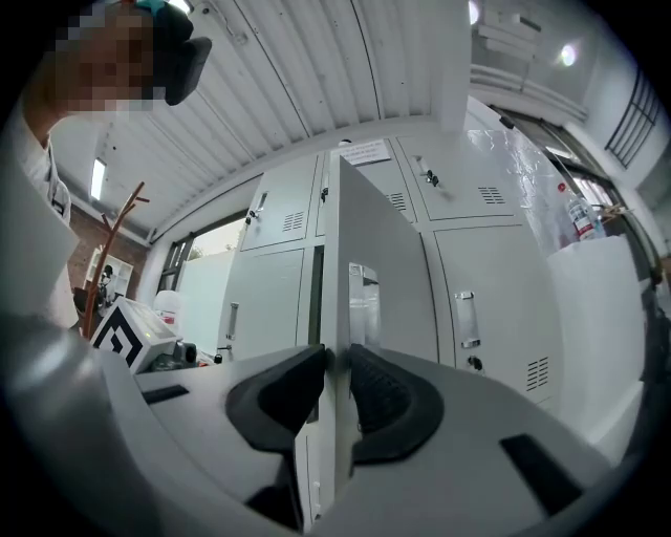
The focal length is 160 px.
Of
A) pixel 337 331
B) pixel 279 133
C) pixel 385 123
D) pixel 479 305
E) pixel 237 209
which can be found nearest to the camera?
pixel 337 331

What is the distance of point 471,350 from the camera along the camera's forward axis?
0.723ft

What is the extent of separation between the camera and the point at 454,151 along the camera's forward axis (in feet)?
1.293

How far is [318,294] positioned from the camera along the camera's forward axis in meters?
0.364

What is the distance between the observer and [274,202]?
1.768 feet

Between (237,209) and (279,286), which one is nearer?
(279,286)

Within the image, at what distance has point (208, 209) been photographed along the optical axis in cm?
186.1

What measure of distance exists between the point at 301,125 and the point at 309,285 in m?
1.714

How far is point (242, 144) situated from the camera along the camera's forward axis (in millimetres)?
1326

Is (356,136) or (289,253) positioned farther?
(356,136)

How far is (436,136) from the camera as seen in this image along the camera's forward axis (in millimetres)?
442

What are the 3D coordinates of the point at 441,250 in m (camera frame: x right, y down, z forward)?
(0.226, -0.037, 0.306)

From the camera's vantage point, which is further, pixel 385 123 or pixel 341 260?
pixel 385 123

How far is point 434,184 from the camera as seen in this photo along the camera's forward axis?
0.339m

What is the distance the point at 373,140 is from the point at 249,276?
676 millimetres

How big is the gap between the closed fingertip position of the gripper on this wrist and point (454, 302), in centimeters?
28.2

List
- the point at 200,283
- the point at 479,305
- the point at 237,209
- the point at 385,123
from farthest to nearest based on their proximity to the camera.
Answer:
the point at 237,209 → the point at 200,283 → the point at 385,123 → the point at 479,305

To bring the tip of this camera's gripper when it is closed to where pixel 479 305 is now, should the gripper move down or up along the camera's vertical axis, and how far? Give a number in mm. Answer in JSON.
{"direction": "down", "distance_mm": 23}

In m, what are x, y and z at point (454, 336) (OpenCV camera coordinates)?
(0.218, 0.129, 0.242)

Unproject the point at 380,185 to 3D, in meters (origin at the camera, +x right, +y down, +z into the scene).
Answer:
(0.124, -0.238, 0.421)

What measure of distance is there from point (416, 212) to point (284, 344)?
446mm

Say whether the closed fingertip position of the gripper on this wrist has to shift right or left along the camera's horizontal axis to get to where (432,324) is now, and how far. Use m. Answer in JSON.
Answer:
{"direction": "right", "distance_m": 0.182}

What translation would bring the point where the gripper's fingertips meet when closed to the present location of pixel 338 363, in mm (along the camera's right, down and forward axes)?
(8, 17, -2)

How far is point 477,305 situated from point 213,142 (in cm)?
242.2

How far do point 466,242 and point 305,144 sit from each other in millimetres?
1670

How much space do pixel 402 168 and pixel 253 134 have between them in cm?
175.0

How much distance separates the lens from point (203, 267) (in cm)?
180.6
